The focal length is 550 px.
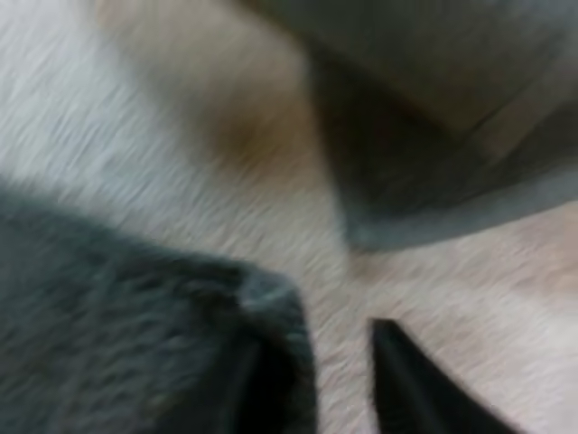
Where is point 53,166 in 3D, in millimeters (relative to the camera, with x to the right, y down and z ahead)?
(-97, -23, 221)

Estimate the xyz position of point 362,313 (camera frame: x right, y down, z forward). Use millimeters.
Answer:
(30, 40, 248)

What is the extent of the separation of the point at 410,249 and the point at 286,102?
0.091 metres

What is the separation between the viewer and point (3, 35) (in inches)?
8.93

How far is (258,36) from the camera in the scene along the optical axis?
0.857 feet

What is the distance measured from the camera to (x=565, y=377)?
27.4 centimetres

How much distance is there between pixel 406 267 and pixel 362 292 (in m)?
0.027

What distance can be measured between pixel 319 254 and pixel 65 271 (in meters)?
0.106

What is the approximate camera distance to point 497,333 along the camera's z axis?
0.877ft

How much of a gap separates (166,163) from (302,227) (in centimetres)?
6.5

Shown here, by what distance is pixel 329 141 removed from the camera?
10.17 inches

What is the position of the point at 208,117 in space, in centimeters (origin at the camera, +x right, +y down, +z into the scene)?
(-3.9, -4.8, 24.6)

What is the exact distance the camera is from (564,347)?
0.277 meters

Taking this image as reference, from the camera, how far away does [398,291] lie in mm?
256

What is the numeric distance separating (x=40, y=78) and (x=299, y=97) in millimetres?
112

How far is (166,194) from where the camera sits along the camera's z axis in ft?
0.763

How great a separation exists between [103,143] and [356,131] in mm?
113

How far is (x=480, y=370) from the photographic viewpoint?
26.0 centimetres
